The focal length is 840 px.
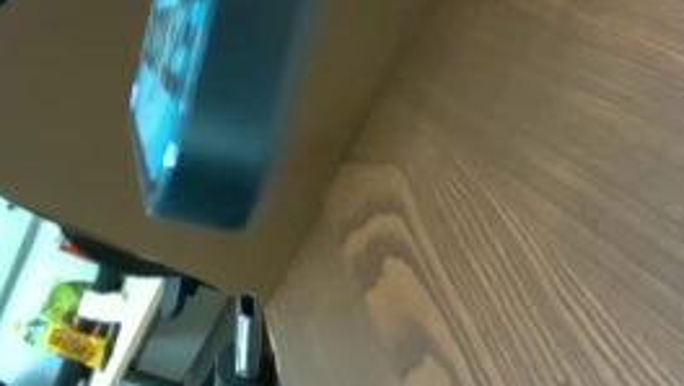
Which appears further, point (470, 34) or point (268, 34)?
point (470, 34)

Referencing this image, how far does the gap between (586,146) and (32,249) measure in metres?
2.129

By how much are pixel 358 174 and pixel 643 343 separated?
433 mm

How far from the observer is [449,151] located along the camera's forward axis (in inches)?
26.43

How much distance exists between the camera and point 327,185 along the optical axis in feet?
2.941

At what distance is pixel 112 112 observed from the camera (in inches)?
32.01

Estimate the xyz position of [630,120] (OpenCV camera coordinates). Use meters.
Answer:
(0.158, -0.041, 0.489)

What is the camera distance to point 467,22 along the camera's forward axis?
0.731 metres

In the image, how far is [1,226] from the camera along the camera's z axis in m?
2.328

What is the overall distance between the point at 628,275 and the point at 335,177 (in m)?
0.464

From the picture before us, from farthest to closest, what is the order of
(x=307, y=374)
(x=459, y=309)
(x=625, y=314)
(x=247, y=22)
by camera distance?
(x=307, y=374) → (x=459, y=309) → (x=625, y=314) → (x=247, y=22)

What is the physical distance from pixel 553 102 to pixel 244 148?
534 mm

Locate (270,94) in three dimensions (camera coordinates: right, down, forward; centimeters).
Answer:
(-0.5, -0.6, 5.3)

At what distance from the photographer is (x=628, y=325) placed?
43.2 cm

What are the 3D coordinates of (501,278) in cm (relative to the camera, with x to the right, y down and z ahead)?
(9.7, 5.3, 54.5)

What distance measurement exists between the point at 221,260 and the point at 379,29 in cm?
29.8

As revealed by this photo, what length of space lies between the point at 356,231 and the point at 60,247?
1.761 m

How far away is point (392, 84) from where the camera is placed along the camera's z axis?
32.80 inches

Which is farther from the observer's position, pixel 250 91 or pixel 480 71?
pixel 480 71

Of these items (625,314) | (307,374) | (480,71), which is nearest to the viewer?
(625,314)

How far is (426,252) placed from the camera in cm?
64.4

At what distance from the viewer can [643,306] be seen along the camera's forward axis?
427 mm

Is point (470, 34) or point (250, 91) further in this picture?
point (470, 34)
